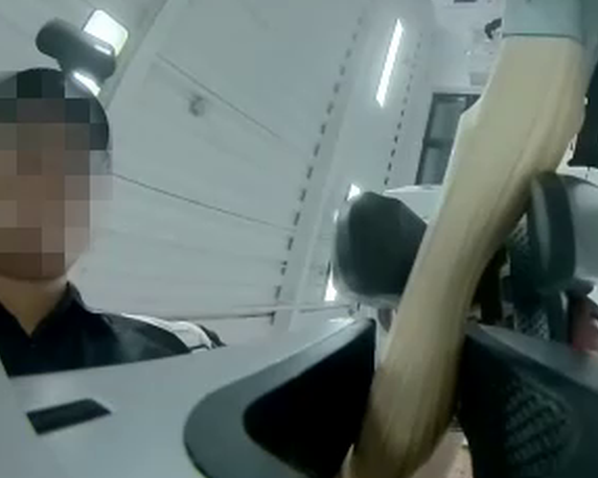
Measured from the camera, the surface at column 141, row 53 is 1.52 metres away.
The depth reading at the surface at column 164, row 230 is 2.17 metres.
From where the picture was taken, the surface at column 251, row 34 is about 2.22 metres away.
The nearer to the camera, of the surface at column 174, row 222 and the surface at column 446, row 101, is the surface at column 174, row 222.
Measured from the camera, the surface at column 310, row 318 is 3.44 metres away.
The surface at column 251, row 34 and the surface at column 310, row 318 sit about 2.70 metres from each other.
